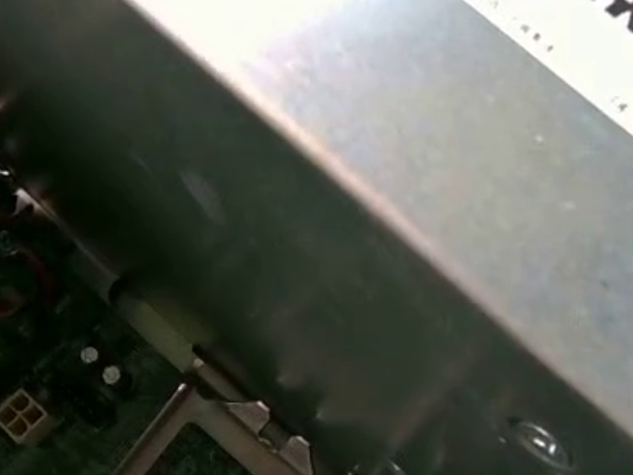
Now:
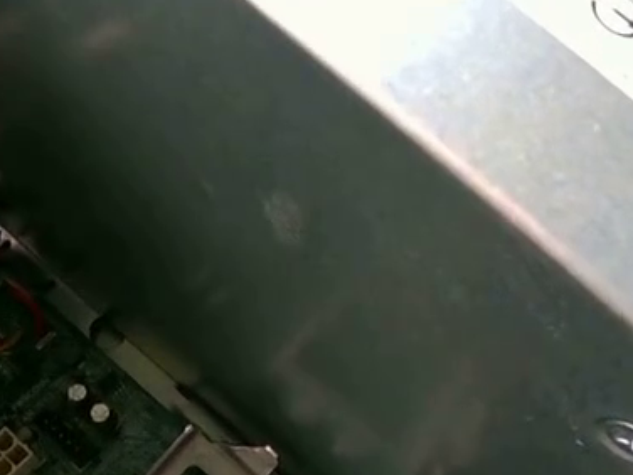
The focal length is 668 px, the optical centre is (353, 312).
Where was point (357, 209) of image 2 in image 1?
[253, 191]
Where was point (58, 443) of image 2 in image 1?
[73, 405]
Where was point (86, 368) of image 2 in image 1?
[101, 330]
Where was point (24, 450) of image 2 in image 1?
[39, 410]
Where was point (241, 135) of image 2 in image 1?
[144, 112]
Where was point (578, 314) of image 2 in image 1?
[458, 312]
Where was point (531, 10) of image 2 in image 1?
out of view
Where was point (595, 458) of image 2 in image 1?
[519, 458]
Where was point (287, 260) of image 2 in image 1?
[223, 237]
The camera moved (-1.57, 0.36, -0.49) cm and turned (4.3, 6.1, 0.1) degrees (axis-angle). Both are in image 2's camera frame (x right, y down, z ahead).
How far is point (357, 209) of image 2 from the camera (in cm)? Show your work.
Same point in image 1: (253, 191)
Lens distortion: small
Corrected for the turn = (253, 191) rotated by (-4.3, -6.1, -0.1) degrees = (180, 240)
Shift in x = 180 - 357 = -177 px
Pixels from centre = 180 - 353 = -173 px
Depth = (focal length * move right - pixels from centre * move ahead) / shift = (668 * (-1.57) - (-173) * (-0.49)) / (-177) = (-1048.76 - 84.77) / (-177) = -1133.53 / (-177) = 6.4 cm
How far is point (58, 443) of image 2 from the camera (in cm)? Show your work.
Same point in image 1: (73, 405)
Lens distortion: small
Corrected for the turn = (73, 405) rotated by (-4.3, -6.1, -0.1) degrees = (-19, 464)
Shift in x = -19 - 58 = -77 px
Pixels from centre = -19 - 353 = -372 px
Depth = (focal length * move right - pixels from centre * move ahead) / shift = (668 * (-1.57) - (-372) * (-0.49)) / (-77) = (-1048.76 - 182.28) / (-77) = -1231.04 / (-77) = 16.0 cm
